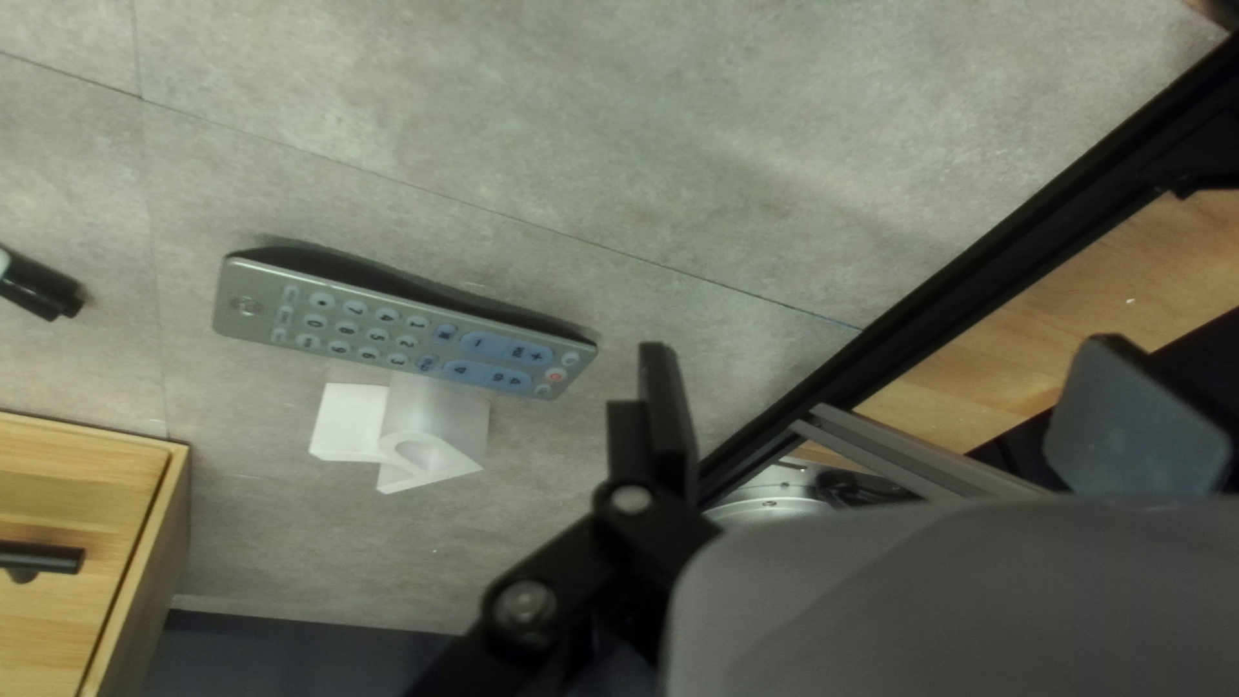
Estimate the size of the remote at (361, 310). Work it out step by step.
Real size ≈ 14.9 cm
Edge pixels: (219, 281), (591, 359)
Size in the image = √((591 − 219)² + (359 − 281)²) = 380 px
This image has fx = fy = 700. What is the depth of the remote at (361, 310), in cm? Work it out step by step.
Distance from the camera = focal length × real size / size in the image = 700 × 14.9 / 380 = 27.4 cm
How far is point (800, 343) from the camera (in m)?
0.339
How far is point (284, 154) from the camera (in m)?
0.242
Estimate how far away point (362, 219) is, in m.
0.267
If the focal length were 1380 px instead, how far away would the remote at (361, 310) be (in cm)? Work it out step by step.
Distance from the camera = focal length × real size / size in the image = 1380 × 14.9 / 380 = 54.1 cm
